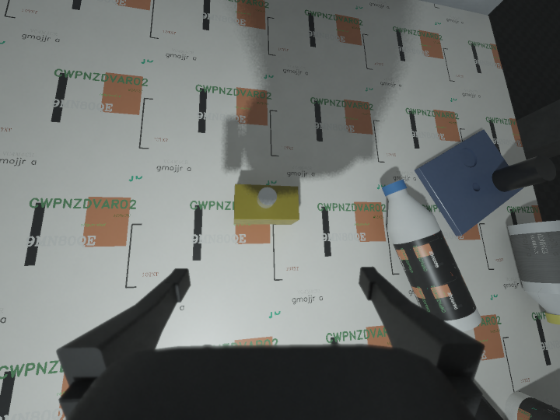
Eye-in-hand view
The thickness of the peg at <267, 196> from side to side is 0.8 in.
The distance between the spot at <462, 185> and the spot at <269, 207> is 13.1 in.
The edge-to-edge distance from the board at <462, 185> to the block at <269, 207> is 8.5 in.
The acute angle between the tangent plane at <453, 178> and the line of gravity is 90°.
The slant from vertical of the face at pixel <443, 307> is 43°.
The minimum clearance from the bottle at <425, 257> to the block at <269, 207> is 5.1 in.
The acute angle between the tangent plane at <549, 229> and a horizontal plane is 35°.
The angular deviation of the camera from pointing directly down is 17°.
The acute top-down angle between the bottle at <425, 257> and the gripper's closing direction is 70°.
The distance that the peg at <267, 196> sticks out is 0.6 in.
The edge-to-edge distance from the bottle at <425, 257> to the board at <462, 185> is 2.3 in.
